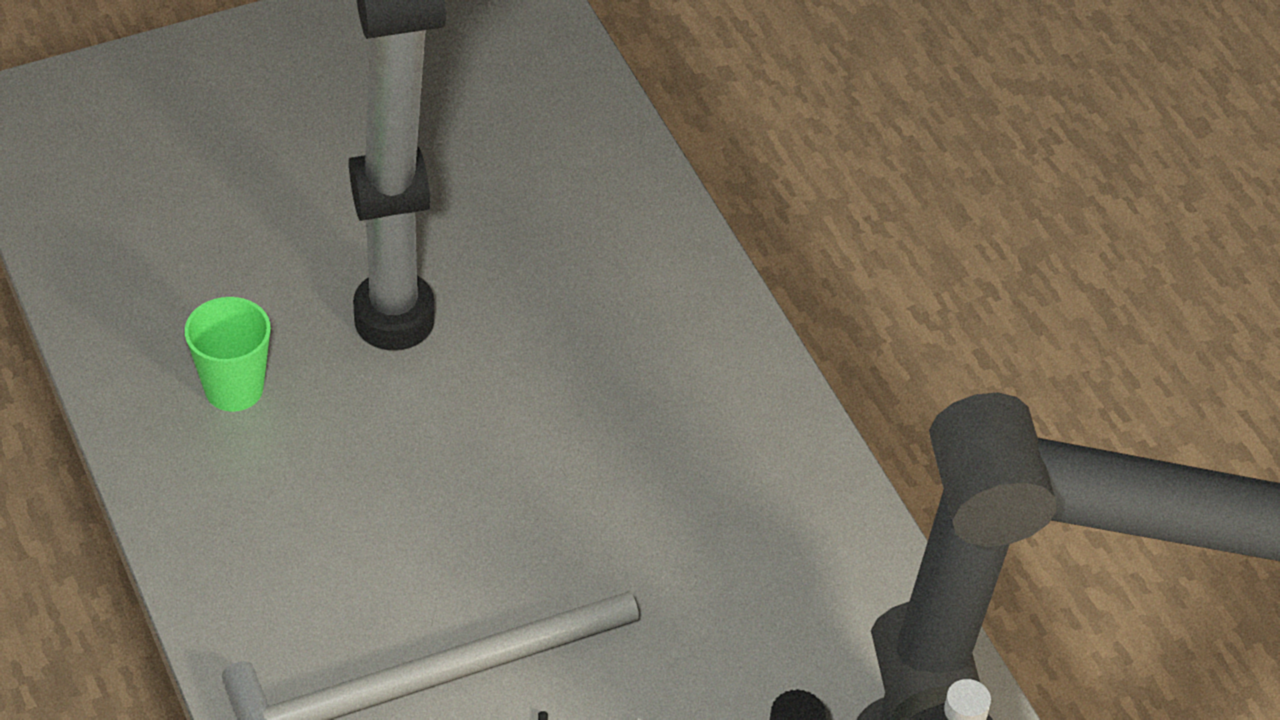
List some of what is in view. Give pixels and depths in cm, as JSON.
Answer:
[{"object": "cup", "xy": [229, 350], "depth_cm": 246.7}]

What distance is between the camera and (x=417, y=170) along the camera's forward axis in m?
2.363

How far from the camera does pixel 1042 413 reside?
3343 millimetres

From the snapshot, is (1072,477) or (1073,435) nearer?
(1072,477)

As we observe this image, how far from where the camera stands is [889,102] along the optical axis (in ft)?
12.031

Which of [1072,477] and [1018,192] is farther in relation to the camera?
[1018,192]

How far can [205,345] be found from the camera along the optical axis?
96.29 inches

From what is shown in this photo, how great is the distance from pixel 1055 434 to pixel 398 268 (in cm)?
114.3

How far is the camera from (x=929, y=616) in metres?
2.054

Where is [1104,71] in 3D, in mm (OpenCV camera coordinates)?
(617, -383, 3721)

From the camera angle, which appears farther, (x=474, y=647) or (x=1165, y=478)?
(x=474, y=647)

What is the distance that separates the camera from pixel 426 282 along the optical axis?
2516mm

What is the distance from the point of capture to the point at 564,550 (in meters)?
2.372

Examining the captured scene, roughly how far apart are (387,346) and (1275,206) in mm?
1510

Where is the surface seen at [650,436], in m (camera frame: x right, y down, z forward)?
(0.009, 0.067, 2.455)

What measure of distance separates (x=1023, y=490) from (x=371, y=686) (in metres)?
0.611

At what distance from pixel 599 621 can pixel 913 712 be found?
30.9 cm

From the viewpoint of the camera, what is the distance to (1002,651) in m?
3.123
